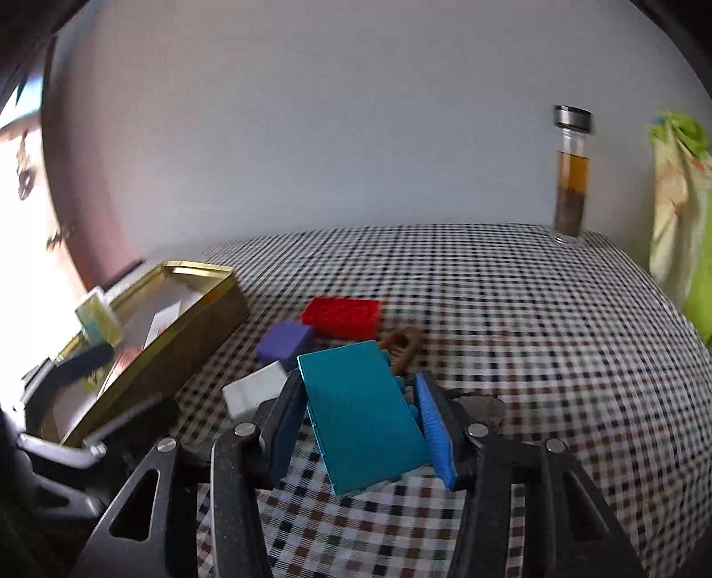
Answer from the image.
Given the teal toy brick @ [365, 414] and the spot at [505, 343], return the one closer to the camera. Answer in a sentence. -> The teal toy brick @ [365, 414] is nearer the lens.
How far away from the viewer does the spot at [545, 293] sit? (in centimetres) Tell me briefly. -> Somewhere near 24.1 cm.
Q: distance between the teal toy brick @ [365, 414] and the spot at [505, 343]? (in centimetres) Tell me briefly. -> Estimated: 15.1 cm.
